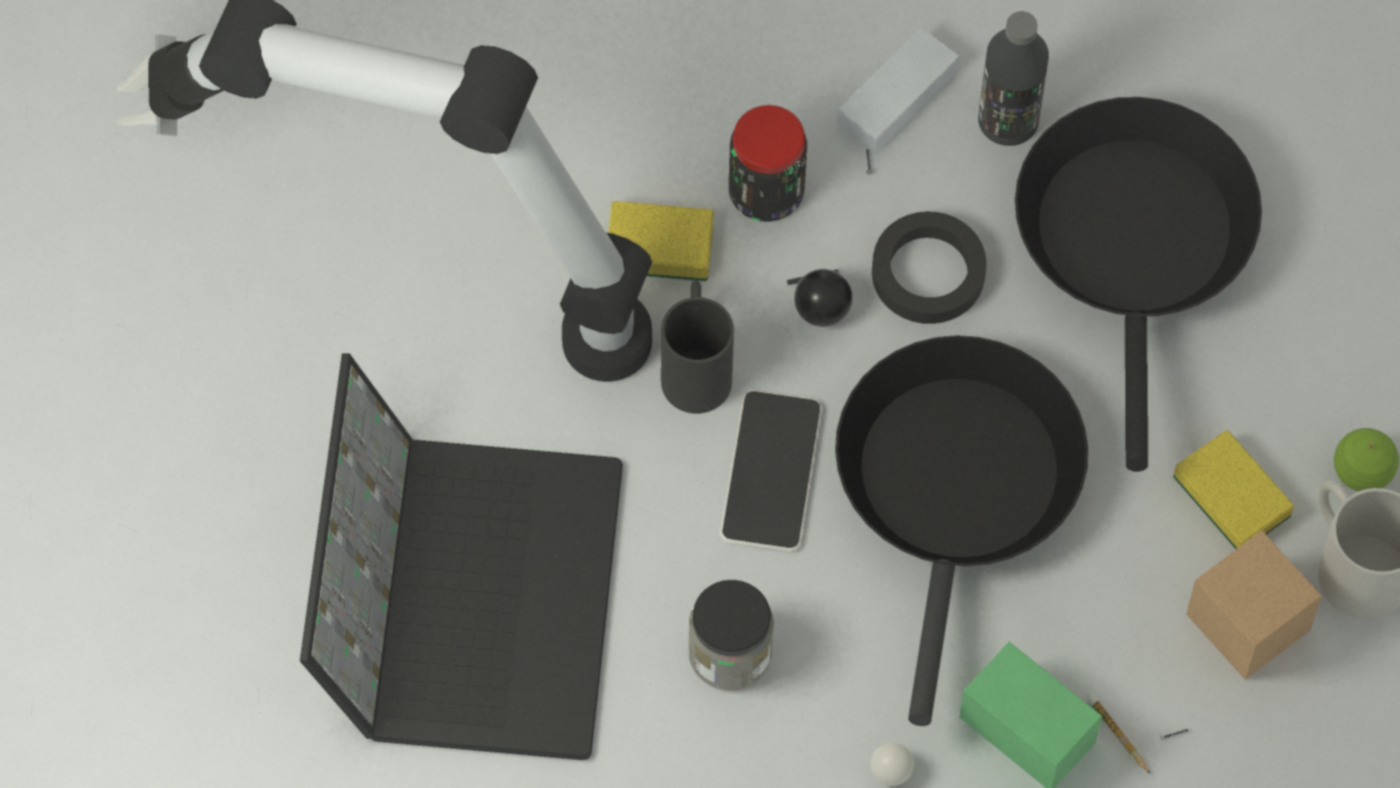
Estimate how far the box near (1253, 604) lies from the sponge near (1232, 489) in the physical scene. Around 0.15 meters.
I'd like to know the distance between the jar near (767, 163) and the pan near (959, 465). Around 0.34 meters.
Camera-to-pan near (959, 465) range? Around 4.58 meters.
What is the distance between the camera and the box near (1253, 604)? Around 4.43 meters.
